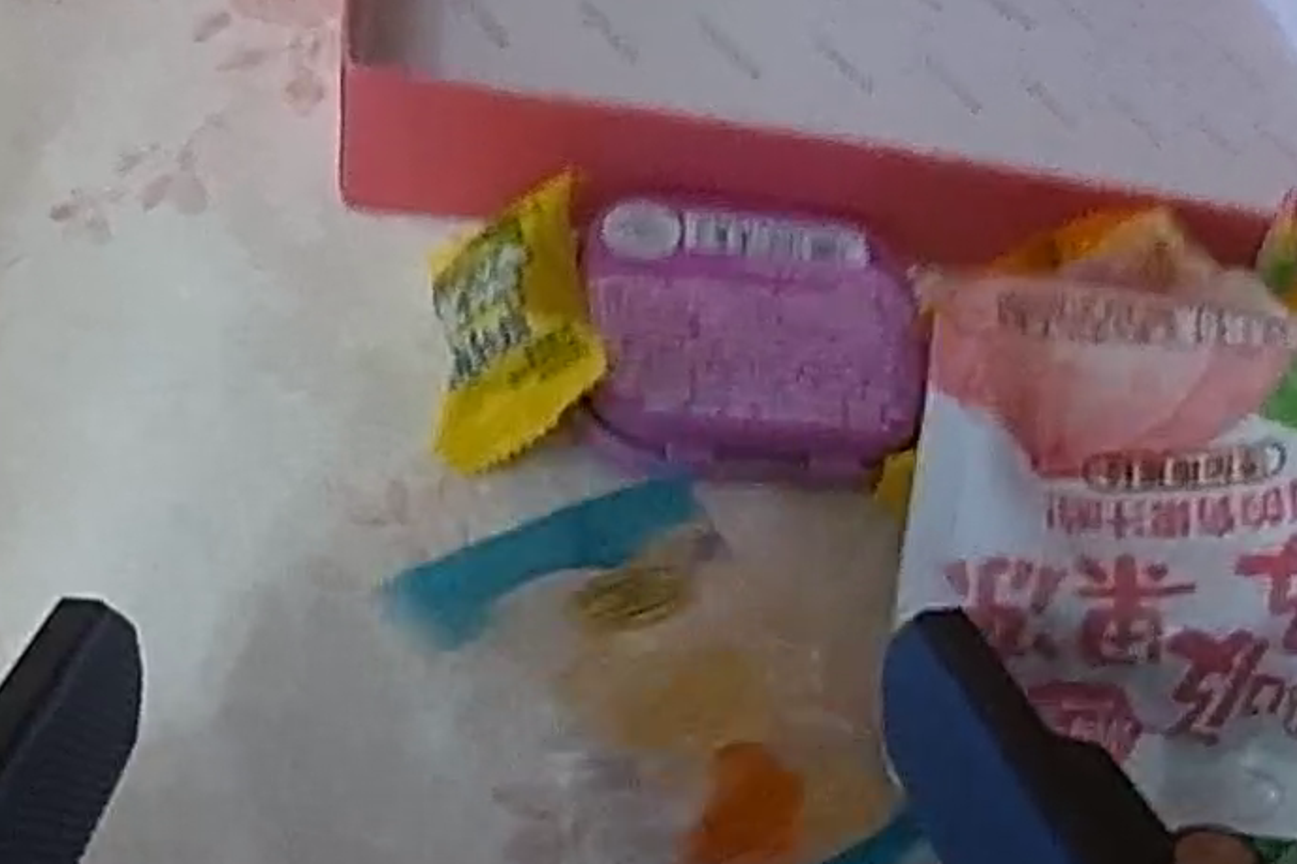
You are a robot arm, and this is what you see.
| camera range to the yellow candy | 16.0 centimeters |
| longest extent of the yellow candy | 3.9 centimeters |
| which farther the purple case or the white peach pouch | the purple case |
